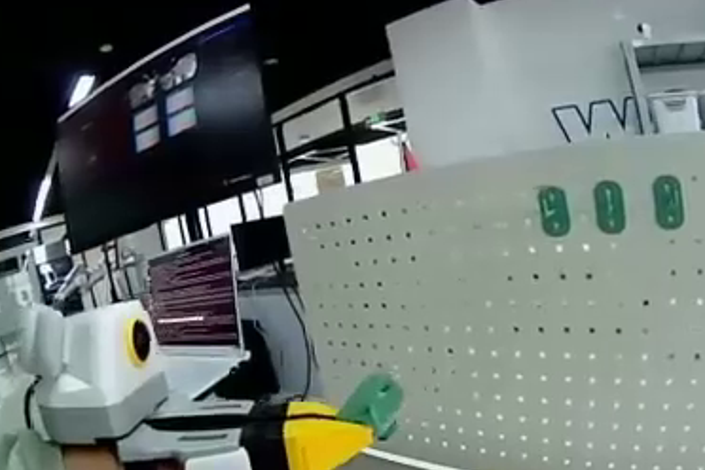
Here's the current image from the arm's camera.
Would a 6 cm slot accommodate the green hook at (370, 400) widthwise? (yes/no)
yes
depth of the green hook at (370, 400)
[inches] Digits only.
8
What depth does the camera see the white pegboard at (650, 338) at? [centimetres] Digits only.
30
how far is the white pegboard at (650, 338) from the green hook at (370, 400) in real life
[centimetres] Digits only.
26
